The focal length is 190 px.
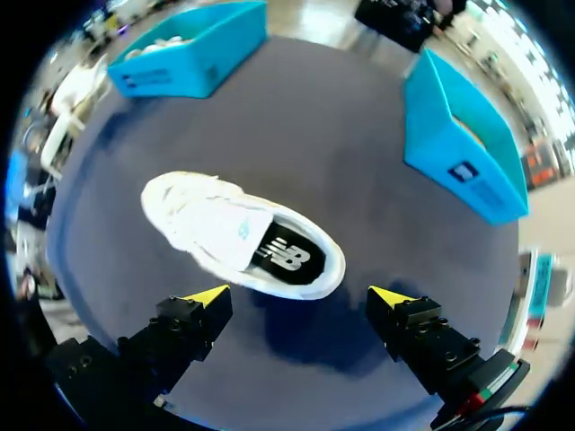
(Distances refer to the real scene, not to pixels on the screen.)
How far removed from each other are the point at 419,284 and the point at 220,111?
478 mm

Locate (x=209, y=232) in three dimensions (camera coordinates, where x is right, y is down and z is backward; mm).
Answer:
(-87, 11, -168)

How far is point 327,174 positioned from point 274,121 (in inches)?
5.25

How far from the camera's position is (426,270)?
277 mm

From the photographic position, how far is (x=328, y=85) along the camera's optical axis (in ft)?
1.063

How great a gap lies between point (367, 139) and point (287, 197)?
18.4 cm

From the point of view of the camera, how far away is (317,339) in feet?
0.796

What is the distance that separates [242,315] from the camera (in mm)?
239

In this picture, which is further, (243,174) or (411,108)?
(411,108)

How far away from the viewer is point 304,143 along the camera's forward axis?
292mm

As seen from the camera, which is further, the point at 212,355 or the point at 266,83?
the point at 266,83

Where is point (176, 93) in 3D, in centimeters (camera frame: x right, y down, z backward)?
(-27.3, -28.0, -27.9)

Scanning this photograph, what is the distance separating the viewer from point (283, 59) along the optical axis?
0.331 m

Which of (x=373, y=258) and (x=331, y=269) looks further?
(x=373, y=258)

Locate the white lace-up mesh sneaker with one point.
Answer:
[225, 229]

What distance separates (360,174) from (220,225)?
0.229 meters

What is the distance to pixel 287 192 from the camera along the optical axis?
10.85 inches

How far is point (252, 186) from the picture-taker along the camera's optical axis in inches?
10.70
